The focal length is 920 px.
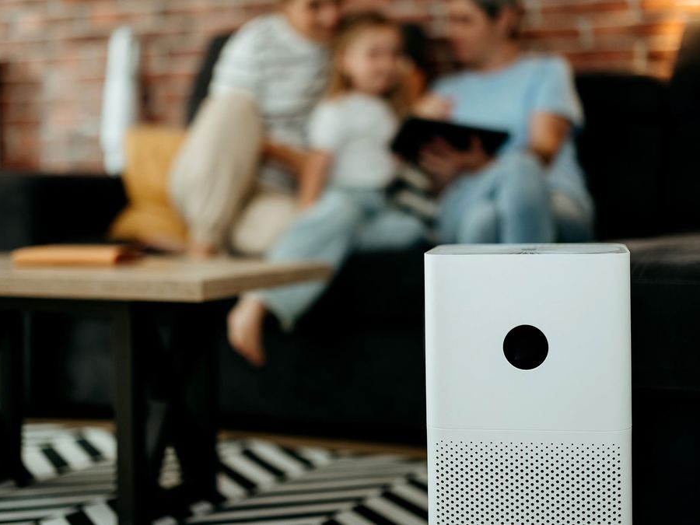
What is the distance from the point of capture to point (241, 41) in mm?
2322

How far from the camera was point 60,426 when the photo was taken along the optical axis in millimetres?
2006

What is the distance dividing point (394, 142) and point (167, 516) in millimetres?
852

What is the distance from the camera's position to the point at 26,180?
198 cm

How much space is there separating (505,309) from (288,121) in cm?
151

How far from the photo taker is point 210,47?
2.46m

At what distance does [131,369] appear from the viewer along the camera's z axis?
49.9 inches

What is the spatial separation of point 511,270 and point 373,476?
2.70ft

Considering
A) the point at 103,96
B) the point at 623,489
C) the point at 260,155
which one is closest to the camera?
the point at 623,489

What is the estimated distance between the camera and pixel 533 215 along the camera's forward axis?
168cm

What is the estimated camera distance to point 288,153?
2235 mm

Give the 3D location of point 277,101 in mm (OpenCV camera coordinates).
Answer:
(-185, -410, 2326)

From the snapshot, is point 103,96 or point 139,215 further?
point 103,96

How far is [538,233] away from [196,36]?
152 centimetres

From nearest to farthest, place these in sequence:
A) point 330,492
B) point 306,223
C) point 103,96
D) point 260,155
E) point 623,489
point 623,489, point 330,492, point 306,223, point 260,155, point 103,96

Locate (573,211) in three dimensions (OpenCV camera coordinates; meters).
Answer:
(0.45, -0.10, 1.84)

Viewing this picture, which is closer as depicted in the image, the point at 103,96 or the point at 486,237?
the point at 486,237

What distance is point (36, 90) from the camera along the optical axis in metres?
3.00

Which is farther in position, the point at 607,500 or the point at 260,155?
the point at 260,155

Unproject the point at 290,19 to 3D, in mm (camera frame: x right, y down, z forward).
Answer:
(-153, -626, 2358)

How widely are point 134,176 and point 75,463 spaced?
2.71ft

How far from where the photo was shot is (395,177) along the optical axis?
6.80 ft

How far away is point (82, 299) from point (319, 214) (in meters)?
0.63
